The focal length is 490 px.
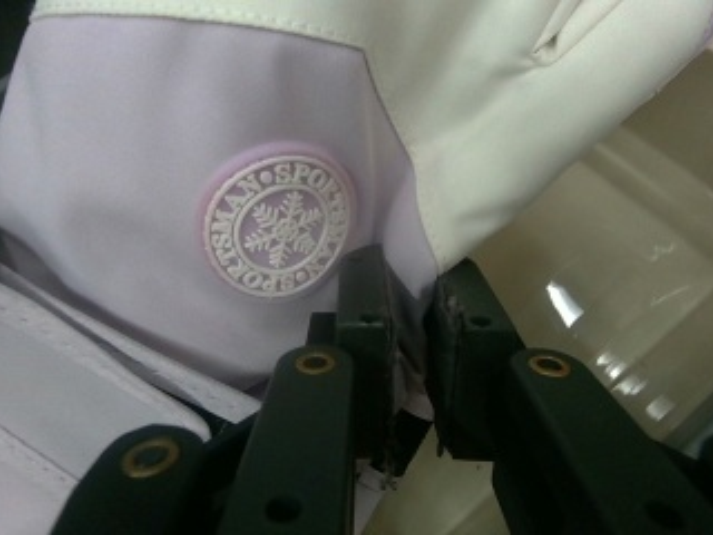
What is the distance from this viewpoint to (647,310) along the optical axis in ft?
0.569

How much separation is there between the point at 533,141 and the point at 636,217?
123 millimetres

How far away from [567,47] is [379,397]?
6.8 cm

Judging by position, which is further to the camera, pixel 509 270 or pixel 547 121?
pixel 509 270

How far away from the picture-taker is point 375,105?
0.085m

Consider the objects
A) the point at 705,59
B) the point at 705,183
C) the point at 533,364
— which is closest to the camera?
the point at 533,364

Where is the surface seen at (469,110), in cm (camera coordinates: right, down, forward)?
(2.0, -2.9, 8.8)

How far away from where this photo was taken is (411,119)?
0.288 feet

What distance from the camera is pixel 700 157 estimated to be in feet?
0.578

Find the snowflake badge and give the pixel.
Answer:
(277, 226)

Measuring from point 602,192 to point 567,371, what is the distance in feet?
0.481

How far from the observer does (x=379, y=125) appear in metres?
0.087

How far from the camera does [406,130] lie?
8.8cm

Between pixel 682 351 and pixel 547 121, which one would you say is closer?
pixel 547 121

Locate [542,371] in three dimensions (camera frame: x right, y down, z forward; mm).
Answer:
(26, 15, 69)

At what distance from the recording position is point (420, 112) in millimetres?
87

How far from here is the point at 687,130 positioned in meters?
0.174
